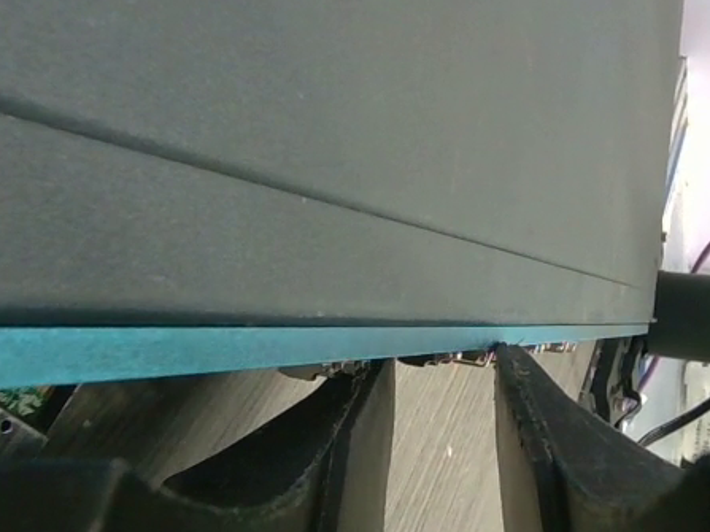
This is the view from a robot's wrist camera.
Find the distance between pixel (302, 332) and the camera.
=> 8.7 centimetres.
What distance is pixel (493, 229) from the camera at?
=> 14.0 centimetres.
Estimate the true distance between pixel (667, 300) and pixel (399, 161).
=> 40.3 centimetres.
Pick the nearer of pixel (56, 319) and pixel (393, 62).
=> Pixel (56, 319).
